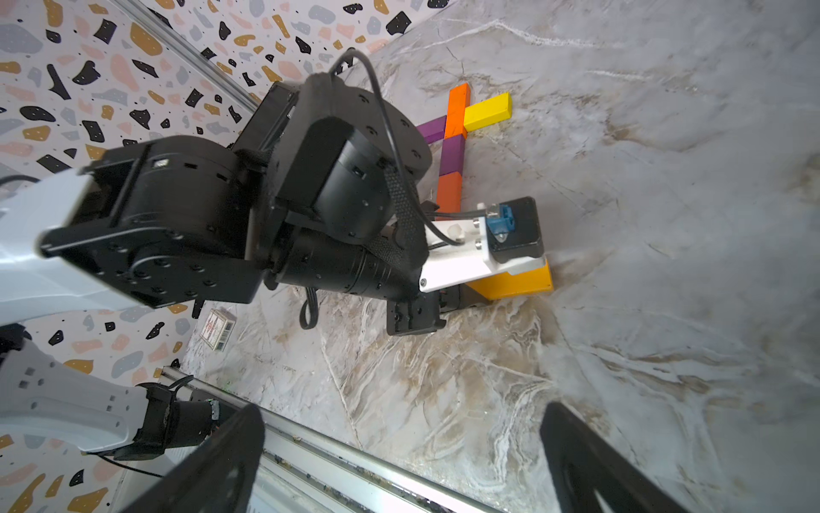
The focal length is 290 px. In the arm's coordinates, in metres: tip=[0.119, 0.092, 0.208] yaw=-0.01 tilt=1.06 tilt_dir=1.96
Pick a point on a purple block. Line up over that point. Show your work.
Purple block: pixel (454, 143)
Spot straight below the gripper: (541, 416)
Gap right in the image ~ -0.048 m
Gap up in the image ~ 0.308 m
Image right, in the arm's axes = (cos(yaw), sin(yaw)) = (cos(-0.01), sin(-0.01)) = (1.000, -0.010)
Image up, in the arm's axes = (-sin(yaw), cos(yaw)) = (0.010, 1.000)
Move = gap right * image right + gap up * image up = -0.048 * (1.000, -0.010) + 0.308 * (0.010, 1.000) = (-0.045, 0.308) m
Goal = tip + move = (0.119, 0.092) + (-0.045, 0.308) = (0.074, 0.400) m
Length of the move = sqrt((-0.045)**2 + 0.308**2) = 0.311 m
Lined up already (within 0.02 m)? 0.311 >= 0.02, so no
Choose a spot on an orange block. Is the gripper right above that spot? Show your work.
Orange block: pixel (459, 93)
Spot straight below the gripper: (541, 416)
Gap right in the image ~ -0.032 m
Gap up in the image ~ 0.391 m
Image right, in the arm's axes = (cos(yaw), sin(yaw)) = (cos(-0.01), sin(-0.01)) = (1.000, -0.010)
Image up, in the arm's axes = (-sin(yaw), cos(yaw)) = (0.010, 1.000)
Move = gap right * image right + gap up * image up = -0.032 * (1.000, -0.010) + 0.391 * (0.010, 1.000) = (-0.028, 0.391) m
Goal = tip + move = (0.119, 0.092) + (-0.028, 0.391) = (0.091, 0.483) m
Length of the move = sqrt((-0.028)**2 + 0.391**2) = 0.392 m
Lined up (within 0.02 m)? 0.392 >= 0.02, so no
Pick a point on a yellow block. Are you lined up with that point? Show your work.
Yellow block: pixel (493, 109)
Spot straight below the gripper: (541, 416)
Gap right in the image ~ 0.010 m (measured in the arm's xy plane; from this camera angle, the point appears left of the landing spot)
Gap up in the image ~ 0.330 m
Image right, in the arm's axes = (cos(yaw), sin(yaw)) = (cos(-0.01), sin(-0.01)) = (1.000, -0.010)
Image up, in the arm's axes = (-sin(yaw), cos(yaw)) = (0.010, 1.000)
Move = gap right * image right + gap up * image up = 0.010 * (1.000, -0.010) + 0.330 * (0.010, 1.000) = (0.013, 0.330) m
Goal = tip + move = (0.119, 0.092) + (0.013, 0.330) = (0.132, 0.422) m
Length of the move = sqrt(0.013**2 + 0.330**2) = 0.330 m
Lined up (within 0.02 m)? 0.330 >= 0.02, so no
